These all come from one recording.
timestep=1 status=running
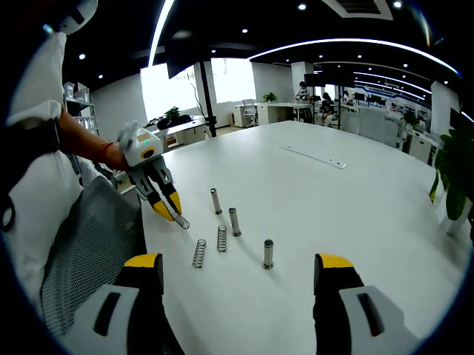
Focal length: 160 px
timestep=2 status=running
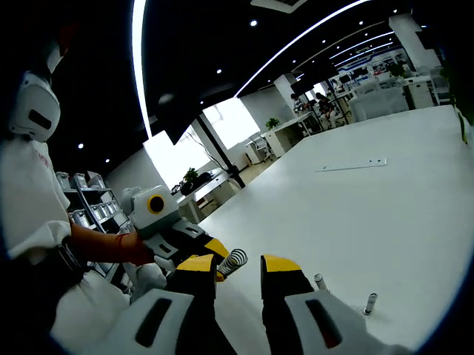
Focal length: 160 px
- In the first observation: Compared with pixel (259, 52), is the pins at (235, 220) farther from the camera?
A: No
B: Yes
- A
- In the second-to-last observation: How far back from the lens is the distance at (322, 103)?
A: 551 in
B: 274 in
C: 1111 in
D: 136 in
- D
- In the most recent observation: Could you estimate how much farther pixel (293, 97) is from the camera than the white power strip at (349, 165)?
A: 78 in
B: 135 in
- B
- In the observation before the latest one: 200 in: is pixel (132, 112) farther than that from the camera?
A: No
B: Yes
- A
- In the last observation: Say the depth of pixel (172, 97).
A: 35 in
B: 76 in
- A
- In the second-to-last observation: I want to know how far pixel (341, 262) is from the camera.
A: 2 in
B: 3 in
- B
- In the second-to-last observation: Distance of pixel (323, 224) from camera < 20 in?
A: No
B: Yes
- B
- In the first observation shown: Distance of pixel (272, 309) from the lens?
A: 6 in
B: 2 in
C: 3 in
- A
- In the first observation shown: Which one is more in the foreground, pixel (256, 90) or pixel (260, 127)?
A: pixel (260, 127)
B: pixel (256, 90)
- A
